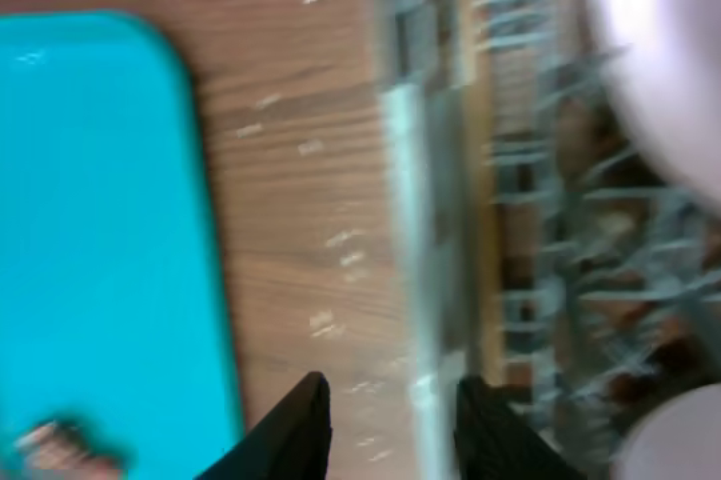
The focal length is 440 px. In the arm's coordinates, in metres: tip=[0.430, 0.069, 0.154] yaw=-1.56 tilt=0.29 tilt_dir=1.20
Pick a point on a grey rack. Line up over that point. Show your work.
Grey rack: pixel (413, 200)
Going straight down, the gripper lands at: (439, 282)
Error right in the picture ≈ -0.009 m
Error up in the picture ≈ 0.031 m
Picture right, in the arm's axes = (cos(yaw), sin(yaw)) = (cos(-1.56), sin(-1.56)) = (0.011, -1.000)
Picture up, in the arm's axes = (-sin(yaw), cos(yaw)) = (1.000, 0.011)
Move = error right × picture right + error up × picture up = -0.009 × (0.011, -1.000) + 0.031 × (1.000, 0.011) = (0.031, 0.009) m
New position = tip + move = (0.430, 0.069) + (0.031, 0.009) = (0.461, 0.078) m
Distance to move = √(0.031² + 0.009²) = 0.032 m
Lined up already (within 0.02 m)? 0.032 ≥ 0.02, so no
